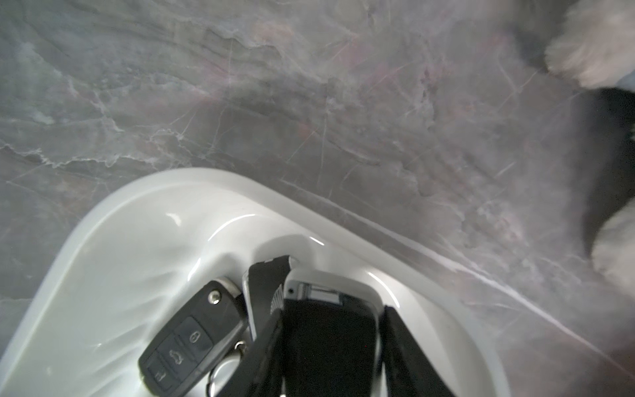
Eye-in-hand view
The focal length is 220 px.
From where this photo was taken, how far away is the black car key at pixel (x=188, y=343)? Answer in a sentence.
The depth is 12.7 cm.
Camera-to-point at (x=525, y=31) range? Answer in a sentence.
The point at (x=525, y=31) sits about 14.5 cm away.
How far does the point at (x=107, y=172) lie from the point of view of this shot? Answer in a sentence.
The depth is 14.1 cm.
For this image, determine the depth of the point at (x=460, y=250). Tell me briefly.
About 13.9 cm.
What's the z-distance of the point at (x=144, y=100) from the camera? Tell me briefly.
Approximately 14.4 cm.
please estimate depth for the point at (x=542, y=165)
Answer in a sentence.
The point at (x=542, y=165) sits about 14.1 cm away.
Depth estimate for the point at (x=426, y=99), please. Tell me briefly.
14.3 cm or so.
